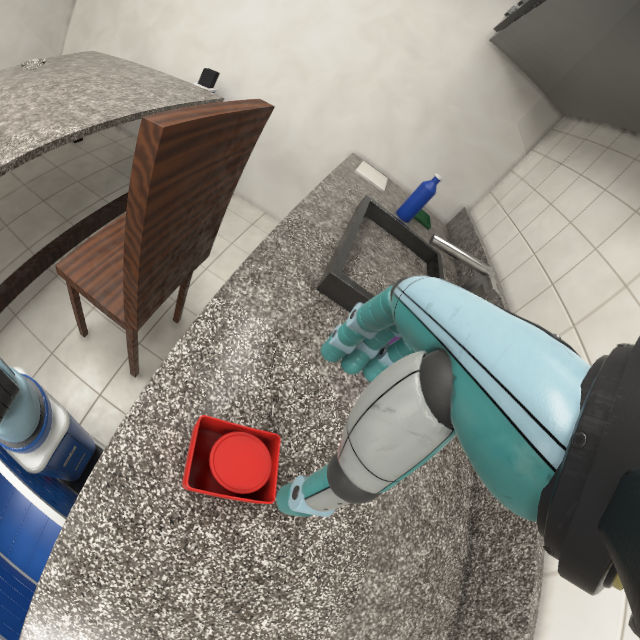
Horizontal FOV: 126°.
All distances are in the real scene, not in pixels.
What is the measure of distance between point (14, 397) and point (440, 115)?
8.018 feet

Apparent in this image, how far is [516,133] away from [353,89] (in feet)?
3.936

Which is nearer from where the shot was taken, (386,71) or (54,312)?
(54,312)

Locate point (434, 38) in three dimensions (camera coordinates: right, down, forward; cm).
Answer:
(75.3, -185.2, 116.5)

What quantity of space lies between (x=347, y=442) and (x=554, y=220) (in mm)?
1553

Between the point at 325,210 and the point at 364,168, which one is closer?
the point at 325,210

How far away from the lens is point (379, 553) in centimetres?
47.8

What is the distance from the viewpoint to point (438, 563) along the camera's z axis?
51.4 centimetres

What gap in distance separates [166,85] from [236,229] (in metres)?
1.235

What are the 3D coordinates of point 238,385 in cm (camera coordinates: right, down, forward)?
(-16.2, 13.0, 55.4)

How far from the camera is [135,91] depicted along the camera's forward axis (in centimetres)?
99.9

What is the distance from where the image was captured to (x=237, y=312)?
64.9 centimetres

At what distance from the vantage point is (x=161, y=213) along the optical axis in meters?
0.565

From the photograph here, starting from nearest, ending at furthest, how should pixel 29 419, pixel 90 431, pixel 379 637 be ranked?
pixel 379 637
pixel 29 419
pixel 90 431

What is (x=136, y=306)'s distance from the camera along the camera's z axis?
73.5 cm

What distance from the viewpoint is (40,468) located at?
0.402 metres

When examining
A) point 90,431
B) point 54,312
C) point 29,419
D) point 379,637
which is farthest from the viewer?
point 54,312

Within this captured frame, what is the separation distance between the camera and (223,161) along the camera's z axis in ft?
2.248

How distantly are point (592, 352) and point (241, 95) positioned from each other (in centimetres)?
263.9

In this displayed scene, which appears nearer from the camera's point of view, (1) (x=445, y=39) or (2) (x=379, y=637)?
(2) (x=379, y=637)

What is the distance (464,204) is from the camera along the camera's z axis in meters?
1.928

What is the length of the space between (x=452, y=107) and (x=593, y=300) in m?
1.596

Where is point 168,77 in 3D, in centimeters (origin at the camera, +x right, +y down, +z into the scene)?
(-102.5, -164.0, 129.3)
